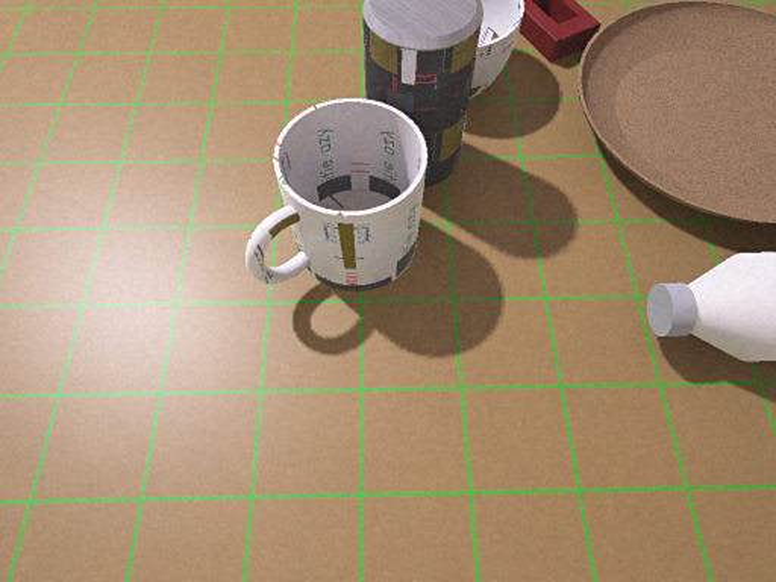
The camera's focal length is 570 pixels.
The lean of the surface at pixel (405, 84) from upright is 0 degrees.
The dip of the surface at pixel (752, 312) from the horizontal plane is 43 degrees.
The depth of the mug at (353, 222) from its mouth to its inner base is 78 millimetres.
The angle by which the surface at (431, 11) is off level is 0 degrees.
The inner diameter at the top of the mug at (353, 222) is 78 millimetres.
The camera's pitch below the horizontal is 61 degrees.
